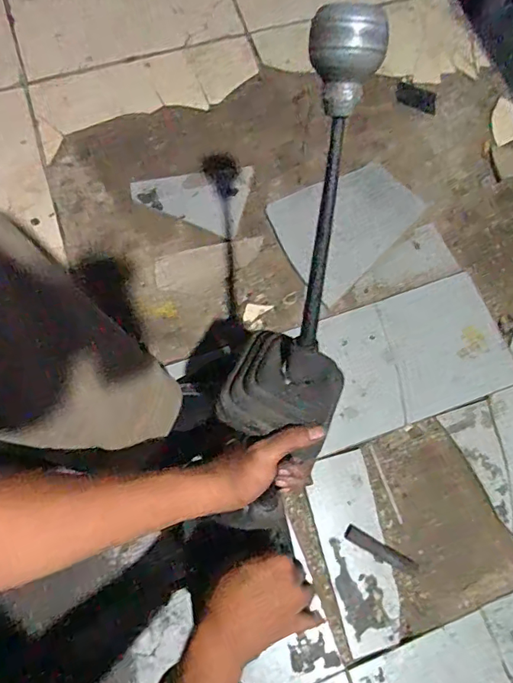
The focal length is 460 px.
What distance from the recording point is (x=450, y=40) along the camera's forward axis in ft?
2.602

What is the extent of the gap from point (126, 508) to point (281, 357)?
0.565ft

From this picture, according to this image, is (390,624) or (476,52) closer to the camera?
(390,624)

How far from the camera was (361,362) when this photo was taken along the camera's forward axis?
68.0cm

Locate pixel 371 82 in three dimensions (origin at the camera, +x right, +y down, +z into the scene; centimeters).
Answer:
(19.1, -43.0, 77.5)

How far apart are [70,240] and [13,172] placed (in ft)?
0.473

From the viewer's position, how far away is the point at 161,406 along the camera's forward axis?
19.62 inches

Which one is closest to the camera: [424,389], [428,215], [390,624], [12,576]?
[12,576]

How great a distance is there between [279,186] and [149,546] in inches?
22.35

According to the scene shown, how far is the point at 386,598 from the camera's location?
59.5 centimetres

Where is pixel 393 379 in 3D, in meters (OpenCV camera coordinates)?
(0.200, 0.056, 0.675)

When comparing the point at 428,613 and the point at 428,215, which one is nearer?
the point at 428,613

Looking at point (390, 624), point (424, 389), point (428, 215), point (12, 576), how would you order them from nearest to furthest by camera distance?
point (12, 576) → point (390, 624) → point (424, 389) → point (428, 215)

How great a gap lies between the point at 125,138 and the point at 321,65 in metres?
0.577

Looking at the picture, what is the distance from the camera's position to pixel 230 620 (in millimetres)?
380

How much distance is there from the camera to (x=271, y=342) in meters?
0.421

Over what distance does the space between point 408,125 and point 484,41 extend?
0.194 m

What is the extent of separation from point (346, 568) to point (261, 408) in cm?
32.9

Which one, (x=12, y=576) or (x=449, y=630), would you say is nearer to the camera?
(x=12, y=576)

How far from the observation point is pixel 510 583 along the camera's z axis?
1.982ft

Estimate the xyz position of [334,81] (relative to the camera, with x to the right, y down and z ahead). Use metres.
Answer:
(0.048, -0.160, 0.288)

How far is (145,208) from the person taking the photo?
72.9cm

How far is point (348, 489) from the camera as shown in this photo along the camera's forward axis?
63.3cm
